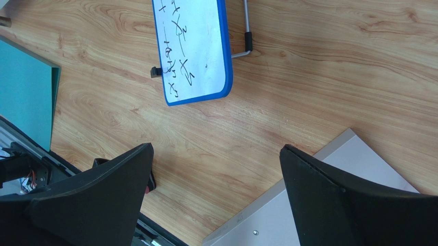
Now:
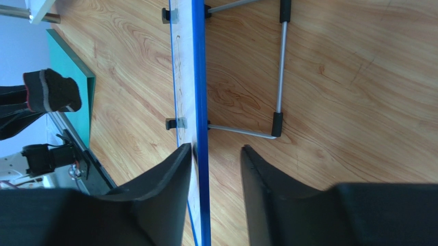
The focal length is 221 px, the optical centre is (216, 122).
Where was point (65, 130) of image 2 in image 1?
[13, 143]
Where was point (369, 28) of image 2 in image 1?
out of view
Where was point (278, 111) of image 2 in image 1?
[248, 30]
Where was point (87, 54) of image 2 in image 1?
[49, 48]
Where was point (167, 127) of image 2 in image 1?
[155, 73]
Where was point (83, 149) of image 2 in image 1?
[41, 156]
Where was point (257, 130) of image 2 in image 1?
[233, 55]
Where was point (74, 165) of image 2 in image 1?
[28, 178]
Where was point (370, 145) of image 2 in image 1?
[313, 34]
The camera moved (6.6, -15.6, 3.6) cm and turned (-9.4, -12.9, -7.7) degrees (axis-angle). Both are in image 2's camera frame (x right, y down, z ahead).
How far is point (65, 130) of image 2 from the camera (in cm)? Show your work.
Same point in image 1: (13, 143)
Lens distortion: small
Corrected for the turn = (13, 143) rotated by (9.4, 12.9, 7.7) degrees = (90, 86)
Disparity in y = 86 - 130 = -44 px
Pixels from centre = 86 - 122 = -36 px
Depth = (focal length * move down - pixels from centre * move ahead) / disparity = (221 * (-15.6) - (-36) * 3.6) / (-44) = (-3447.6 - (-129.6)) / (-44) = -3318 / (-44) = 75.4 cm
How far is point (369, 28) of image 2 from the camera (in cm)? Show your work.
Same point in image 1: out of view, so can't triangulate
Depth by eye ≈ 18.0 cm
